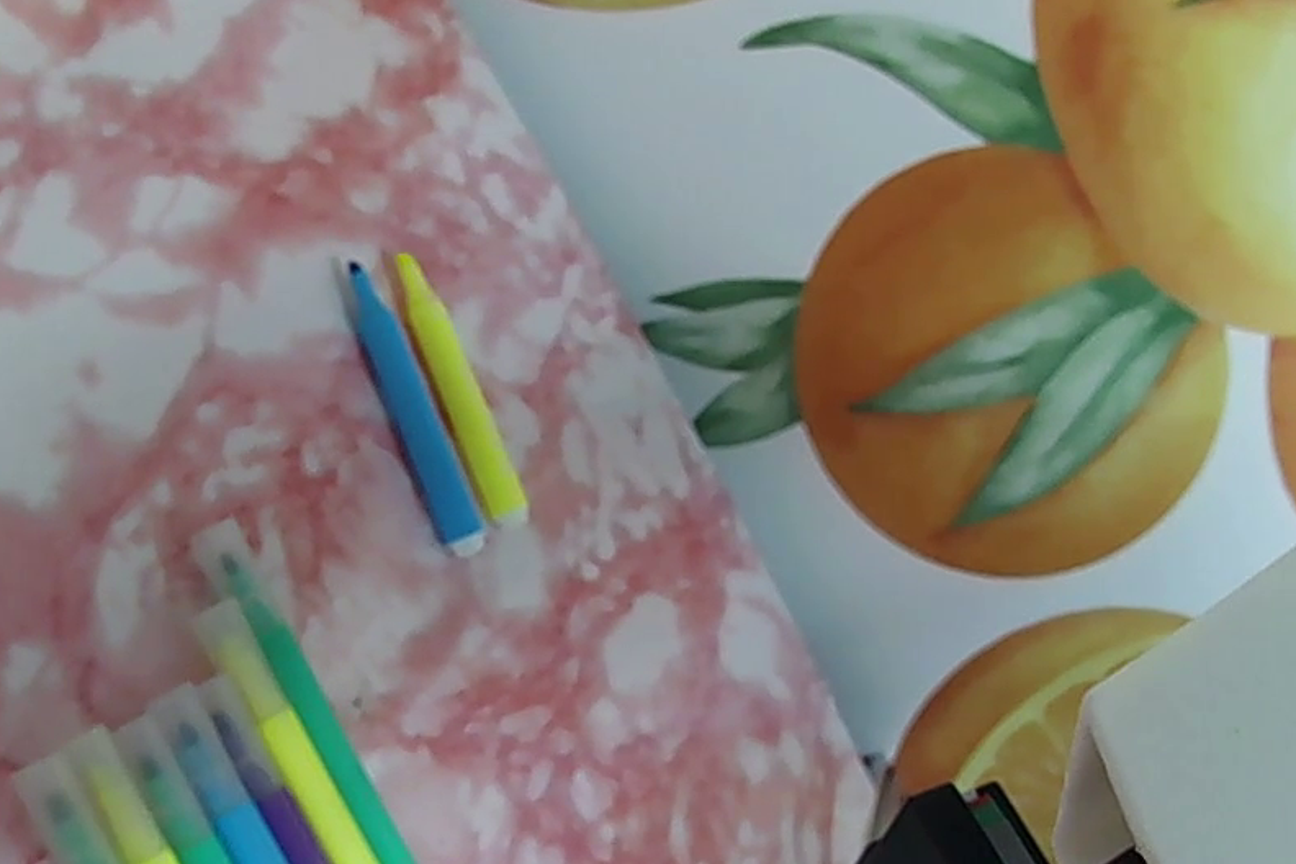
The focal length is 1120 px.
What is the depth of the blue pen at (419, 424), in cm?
43.3
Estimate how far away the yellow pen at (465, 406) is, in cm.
46.4
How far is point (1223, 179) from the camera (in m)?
0.507
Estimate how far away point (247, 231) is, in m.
0.387
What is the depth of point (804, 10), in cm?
56.6
